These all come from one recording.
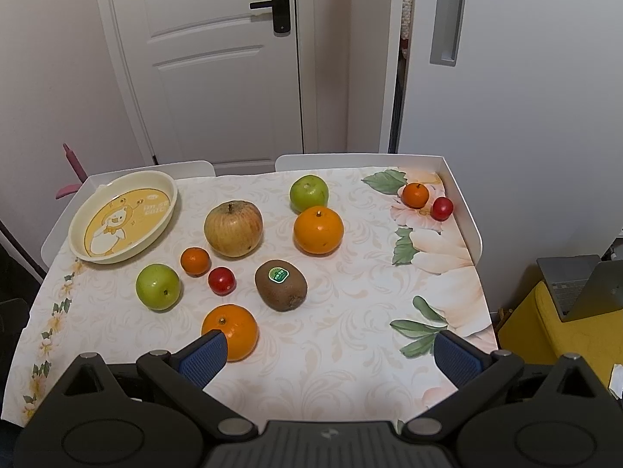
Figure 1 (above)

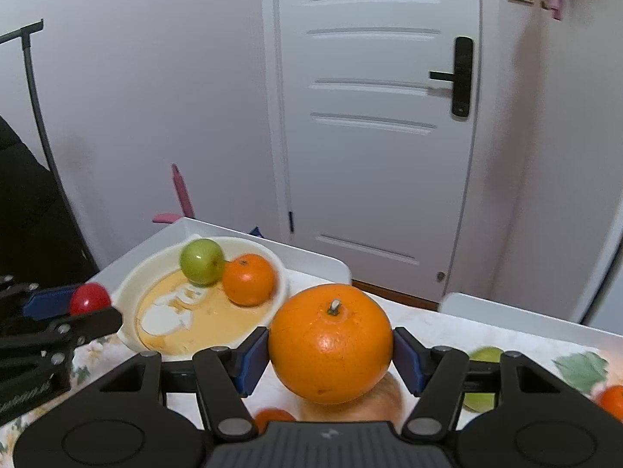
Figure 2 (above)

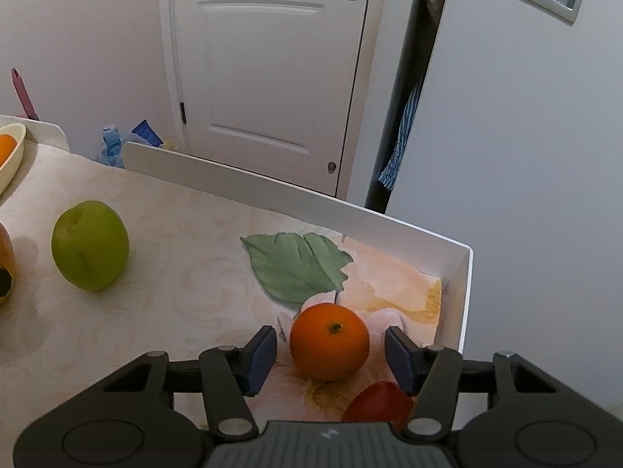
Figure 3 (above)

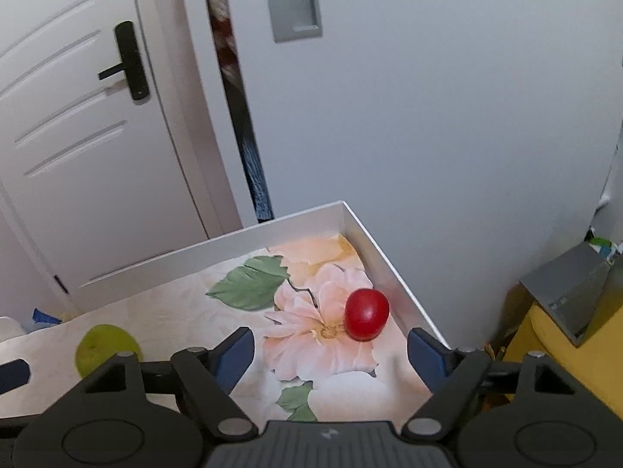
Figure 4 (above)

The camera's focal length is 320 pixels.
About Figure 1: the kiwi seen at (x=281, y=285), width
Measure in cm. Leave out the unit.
5.0
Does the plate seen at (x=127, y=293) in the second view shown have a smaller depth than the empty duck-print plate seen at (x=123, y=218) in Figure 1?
Yep.
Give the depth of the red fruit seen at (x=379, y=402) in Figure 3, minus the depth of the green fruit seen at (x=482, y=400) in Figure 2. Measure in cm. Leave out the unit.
-8.2
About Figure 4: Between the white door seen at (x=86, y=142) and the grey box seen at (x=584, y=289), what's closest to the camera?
grey box
